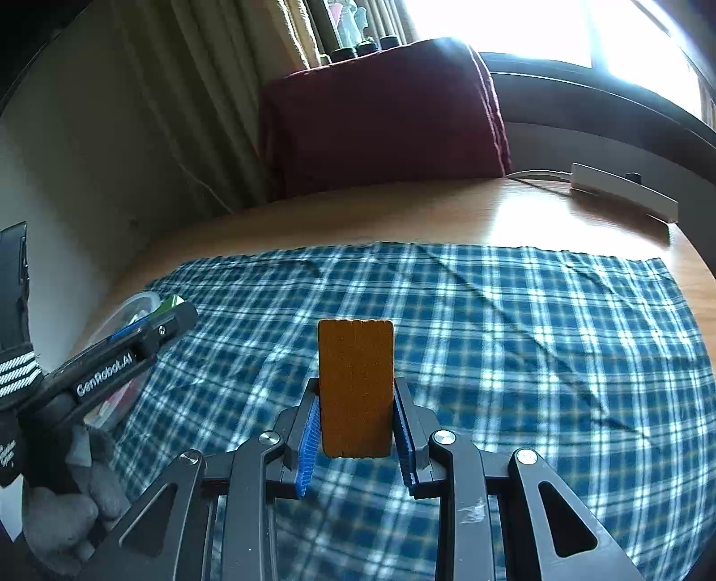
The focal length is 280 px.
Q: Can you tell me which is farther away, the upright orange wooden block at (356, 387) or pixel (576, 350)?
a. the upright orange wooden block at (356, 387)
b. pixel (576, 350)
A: b
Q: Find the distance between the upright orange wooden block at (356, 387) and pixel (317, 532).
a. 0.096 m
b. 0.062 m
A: a
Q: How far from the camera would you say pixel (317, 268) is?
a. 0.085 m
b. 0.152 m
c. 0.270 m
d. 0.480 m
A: c
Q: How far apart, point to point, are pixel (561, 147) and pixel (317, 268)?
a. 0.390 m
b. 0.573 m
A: b
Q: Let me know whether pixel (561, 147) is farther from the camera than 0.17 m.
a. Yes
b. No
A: a
